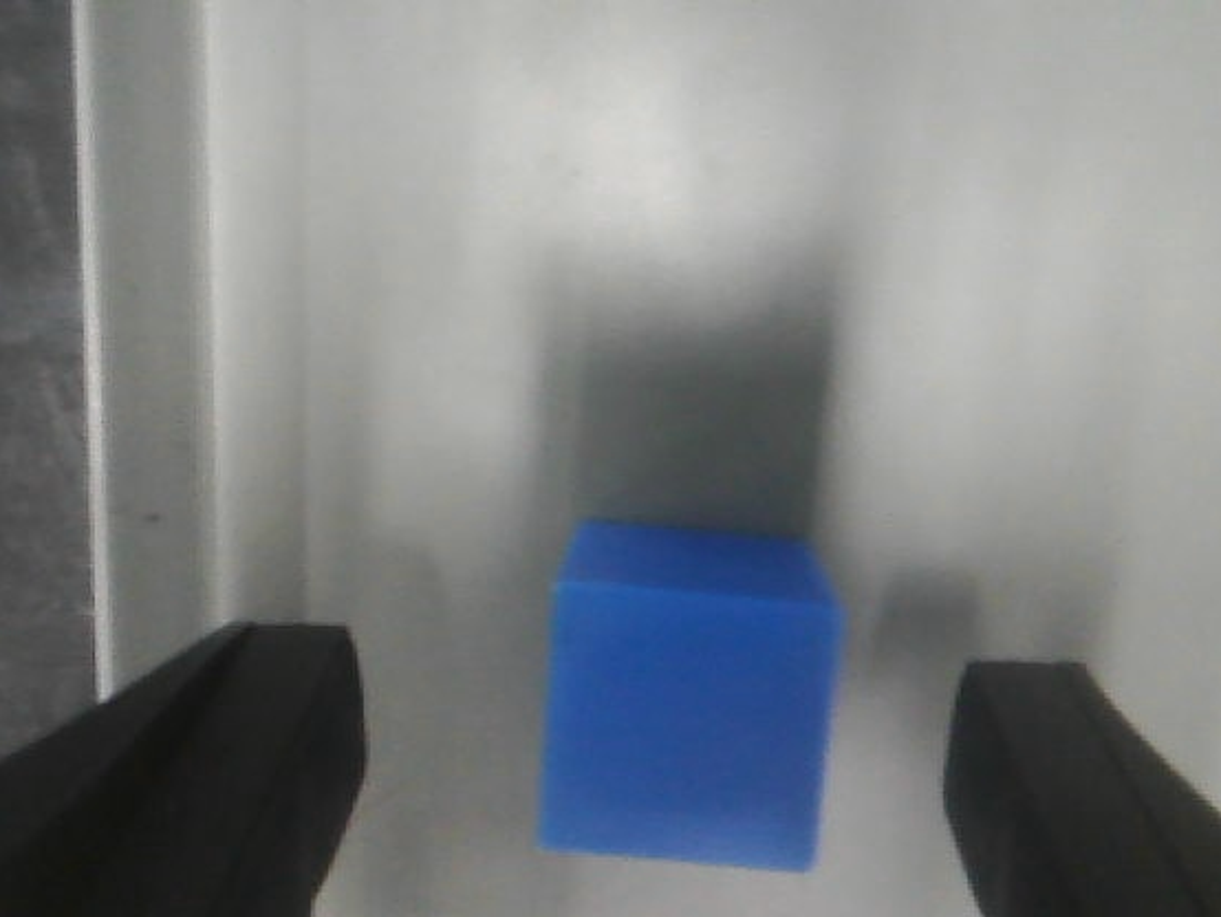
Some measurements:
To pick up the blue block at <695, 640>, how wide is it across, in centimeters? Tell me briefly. Just about 3.4 cm.
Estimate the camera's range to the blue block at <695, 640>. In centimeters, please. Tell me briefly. Its depth is about 13.3 cm.
